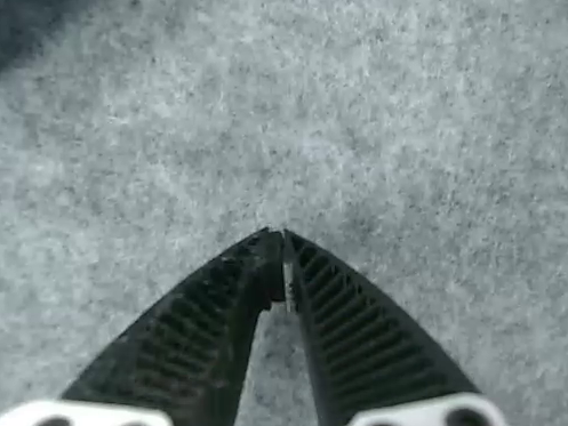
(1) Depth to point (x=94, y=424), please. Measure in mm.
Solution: The camera is 77 mm from point (x=94, y=424).
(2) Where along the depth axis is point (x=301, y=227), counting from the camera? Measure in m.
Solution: That's 0.135 m.
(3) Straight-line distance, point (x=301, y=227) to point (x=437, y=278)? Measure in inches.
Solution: Looks like 1.6 in.
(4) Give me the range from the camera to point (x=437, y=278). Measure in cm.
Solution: It's 14.0 cm away.
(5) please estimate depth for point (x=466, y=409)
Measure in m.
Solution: It's about 0.078 m away.
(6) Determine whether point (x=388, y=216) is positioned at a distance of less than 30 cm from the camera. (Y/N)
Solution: Y
